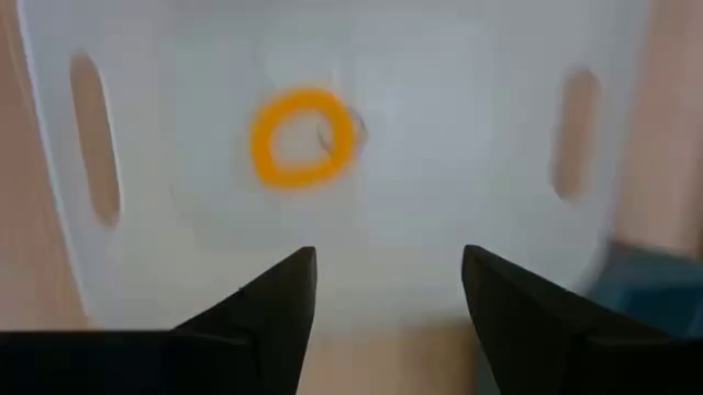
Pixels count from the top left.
The distance from the camera to the surface at (x=495, y=296) is 3.3 in.
Seen from the camera, the surface at (x=104, y=322) lies at a depth of 7.5 in.
Measured from the camera, the surface at (x=296, y=53) is 7.0 in away.
The distance from the camera to the surface at (x=170, y=149) comes out to 6.9 in.
From where the picture was taken, the surface at (x=521, y=59) is about 8.2 in away.
Out of the surface at (x=286, y=267) and the surface at (x=550, y=325), the one further from the camera is the surface at (x=286, y=267).
The surface at (x=521, y=59) lies at a distance from the surface at (x=104, y=322) of about 10.9 in.
